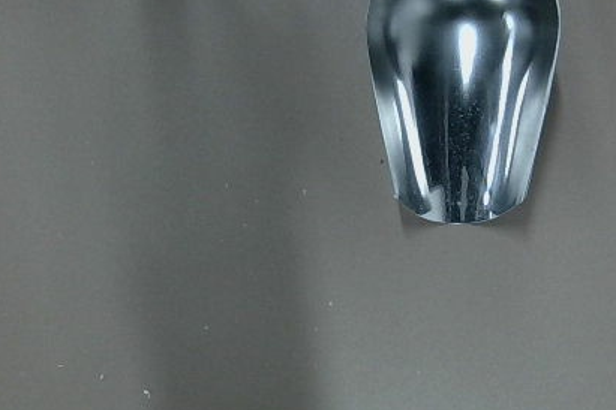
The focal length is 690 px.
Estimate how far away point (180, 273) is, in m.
0.386
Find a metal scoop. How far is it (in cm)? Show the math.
Position in the image: (463, 78)
Edge pixels: (367, 46), (559, 46)
Apparent span = 559 − 367 = 192 px
Real span ≈ 9.6 cm
Distance from the camera = focal length × real span / apparent span = 690 × 9.6 / 192 = 34.5 cm
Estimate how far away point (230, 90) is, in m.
0.387
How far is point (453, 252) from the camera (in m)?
0.381
